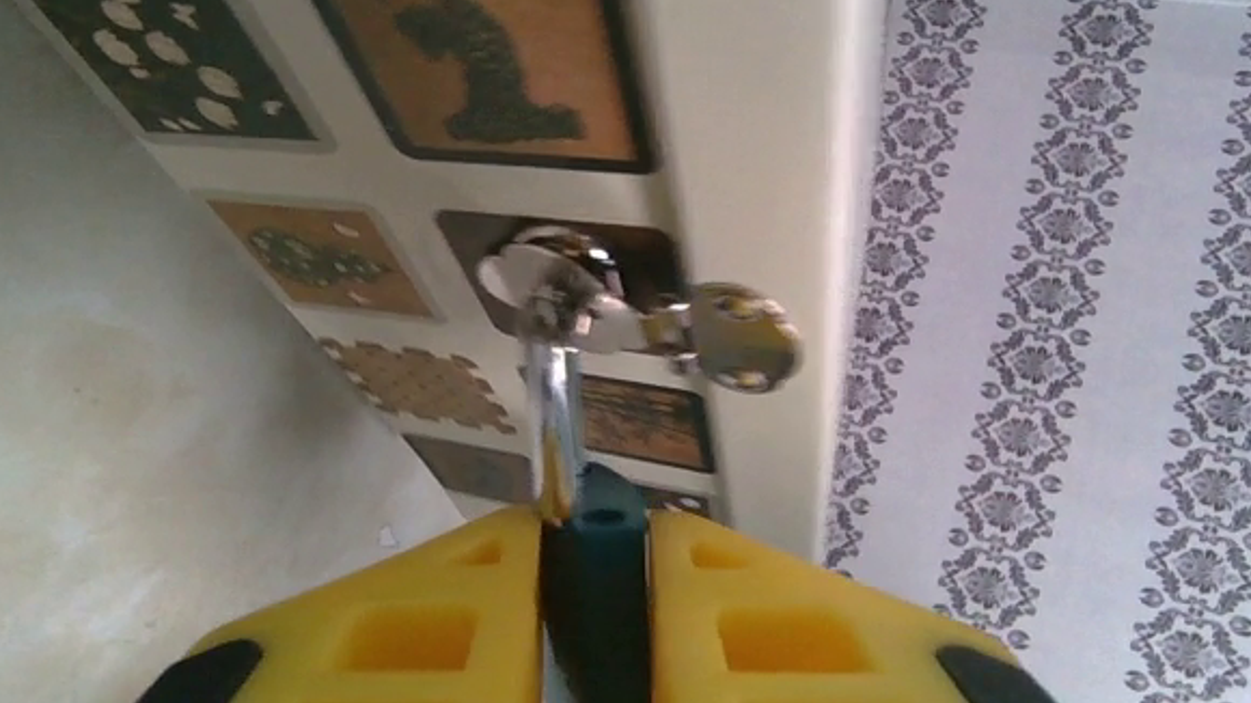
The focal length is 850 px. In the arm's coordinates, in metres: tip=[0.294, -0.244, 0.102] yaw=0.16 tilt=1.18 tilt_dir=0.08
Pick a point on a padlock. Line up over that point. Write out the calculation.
Padlock: pixel (600, 589)
Where the gripper would land: (50, 365)
Error right in the picture ~ -0.011 m (as if seen from straight overhead; perspective puts the point's pixel right of the landing spot)
Error up in the picture ~ 0.009 m (as if seen from straight overhead; perspective puts the point's pixel below the landing spot)
Picture right, in the arm's axes = (cos(yaw), sin(yaw)) = (cos(0.16), sin(0.16)) = (0.987, 0.159)
Picture up, in the arm's axes = (-sin(yaw), cos(yaw)) = (-0.159, 0.987)
Move = error right * picture right + error up * picture up = -0.011 * (0.987, 0.159) + 0.009 * (-0.159, 0.987) = (-0.012, 0.007) m
Target = tip + move = (0.294, -0.244) + (-0.012, 0.007) = (0.282, -0.237) m
Distance to move = sqrt((-0.012)**2 + 0.007**2) = 0.014 m
Lined up to begin with (within 0.02 m)? 0.014 < 0.02, so yes
